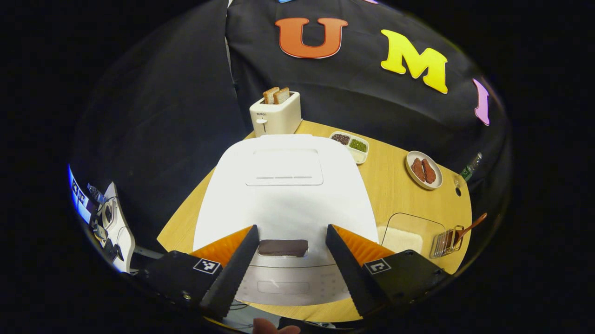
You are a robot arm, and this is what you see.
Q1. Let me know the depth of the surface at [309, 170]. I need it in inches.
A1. 7 inches

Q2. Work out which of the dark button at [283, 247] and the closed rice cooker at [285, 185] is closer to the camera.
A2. The dark button

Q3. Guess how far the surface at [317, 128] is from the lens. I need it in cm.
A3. 58 centimeters

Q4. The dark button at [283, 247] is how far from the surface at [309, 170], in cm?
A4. 11 centimeters

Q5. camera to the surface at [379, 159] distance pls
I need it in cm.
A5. 46 centimeters

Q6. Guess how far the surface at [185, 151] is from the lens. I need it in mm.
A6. 572 millimeters

